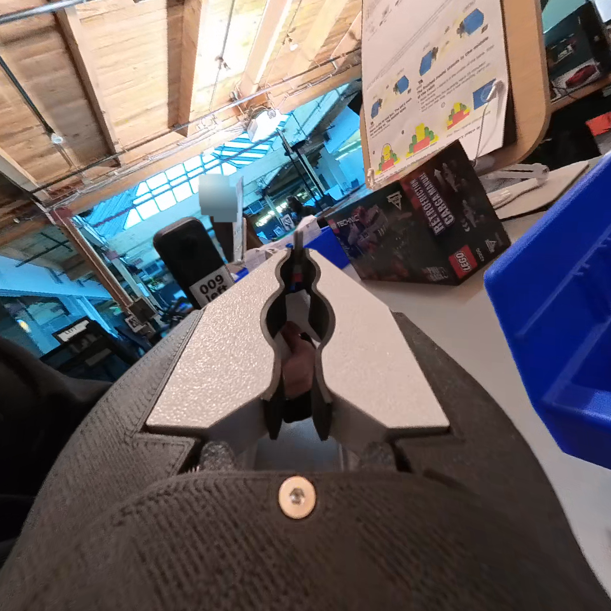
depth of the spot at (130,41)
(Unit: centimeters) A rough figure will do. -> It's 310 centimetres away.
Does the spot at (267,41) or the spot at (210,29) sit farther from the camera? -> The spot at (267,41) is more distant.
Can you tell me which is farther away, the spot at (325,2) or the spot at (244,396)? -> Probably the spot at (325,2).
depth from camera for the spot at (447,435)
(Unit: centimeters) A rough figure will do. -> Somewhere near 7 centimetres.
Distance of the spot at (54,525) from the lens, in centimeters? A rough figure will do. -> 5 centimetres.
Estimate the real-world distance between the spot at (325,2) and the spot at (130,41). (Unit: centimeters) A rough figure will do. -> I get 310 centimetres.
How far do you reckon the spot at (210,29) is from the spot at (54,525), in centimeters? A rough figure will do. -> My estimate is 511 centimetres.
